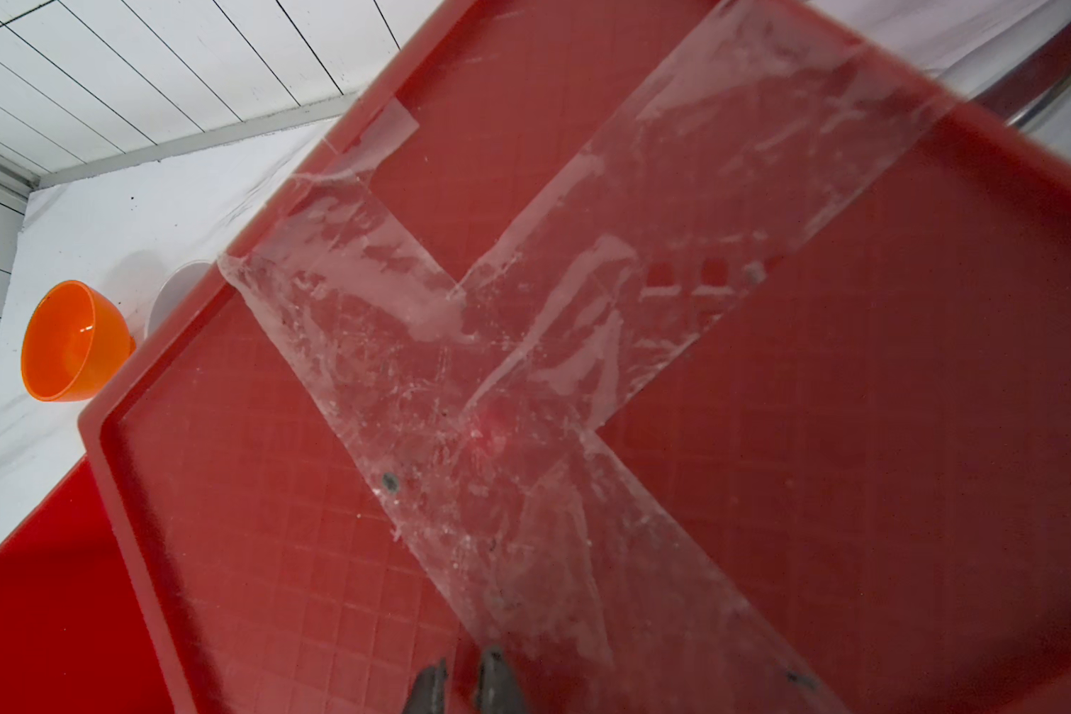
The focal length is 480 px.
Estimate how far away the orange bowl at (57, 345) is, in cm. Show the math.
True size ≈ 11.5 cm
Edge pixels: (31, 395), (107, 300)
Size in pixels = sqrt((107 - 31)^2 + (395 - 300)^2) = 122 px
Distance = focal length * true size / size in pixels = 480 * 11.5 / 122 = 45.2 cm
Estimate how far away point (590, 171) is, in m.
0.112
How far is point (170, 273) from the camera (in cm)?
50.9
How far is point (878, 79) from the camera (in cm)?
9.4
